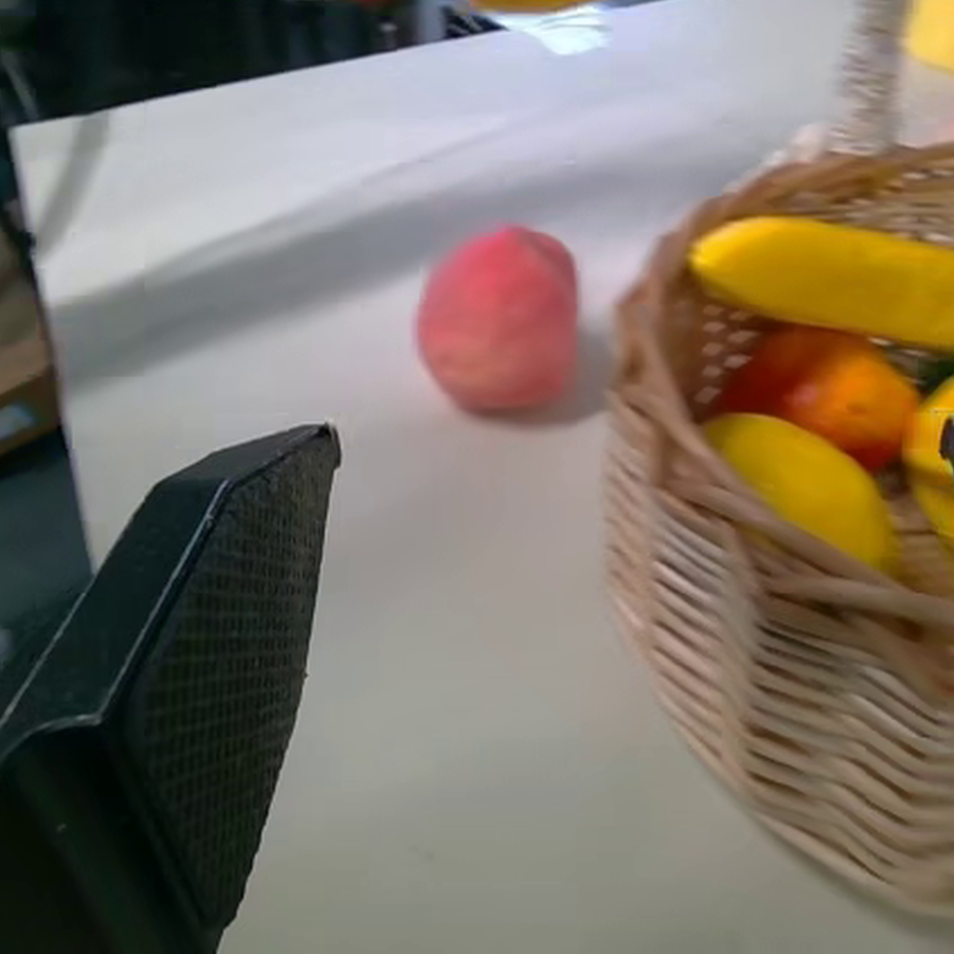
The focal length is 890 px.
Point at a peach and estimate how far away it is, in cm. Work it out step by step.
Location: (499, 301)
Opposite edges: (498, 231), (498, 409)
Span in the image = 409 - 231 = 178 px
Actual span ≈ 6.6 cm
Depth = focal length * actual span / span in the image = 890 * 6.6 / 178 = 33.0 cm
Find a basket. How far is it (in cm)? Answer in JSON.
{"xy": [851, 700], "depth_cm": 17.0}
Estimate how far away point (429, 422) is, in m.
0.348
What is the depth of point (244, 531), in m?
0.074
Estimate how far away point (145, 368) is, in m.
0.383
